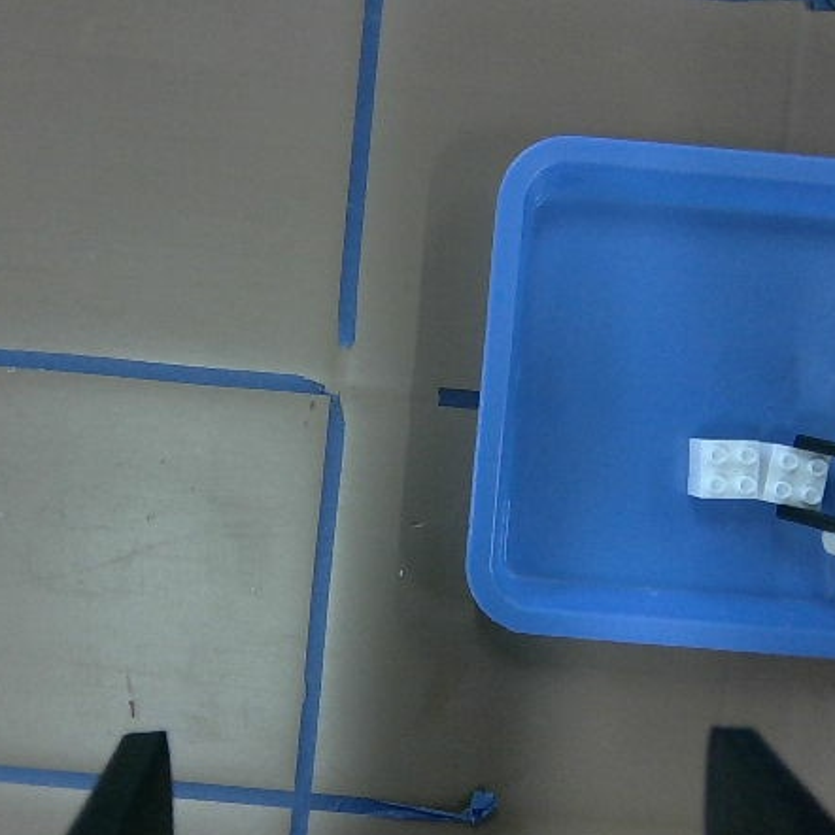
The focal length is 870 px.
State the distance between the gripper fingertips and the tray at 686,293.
Around 39.3 cm
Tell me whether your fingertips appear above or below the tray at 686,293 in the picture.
Below
